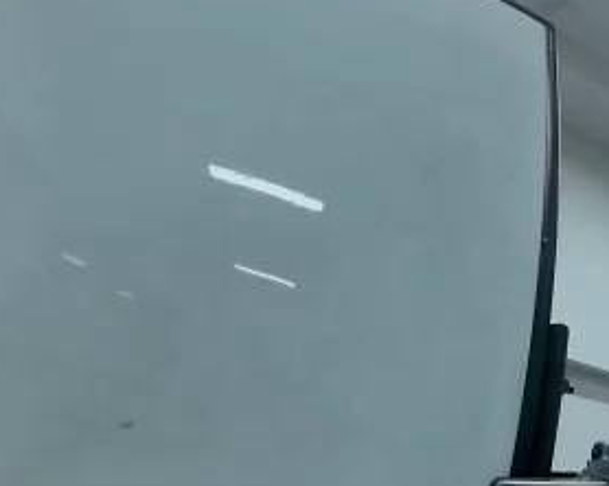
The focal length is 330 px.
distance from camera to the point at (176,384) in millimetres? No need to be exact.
Roughly 194 millimeters.
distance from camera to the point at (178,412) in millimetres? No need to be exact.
Roughly 187 millimeters.
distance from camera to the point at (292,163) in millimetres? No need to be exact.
Roughly 245 millimeters.
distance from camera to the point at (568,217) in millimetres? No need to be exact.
Roughly 1649 millimeters.
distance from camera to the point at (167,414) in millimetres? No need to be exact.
Roughly 187 millimeters.
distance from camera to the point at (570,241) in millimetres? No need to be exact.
Roughly 1579 millimeters.
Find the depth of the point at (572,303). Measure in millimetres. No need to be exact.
The point at (572,303) sits about 1416 millimeters away.
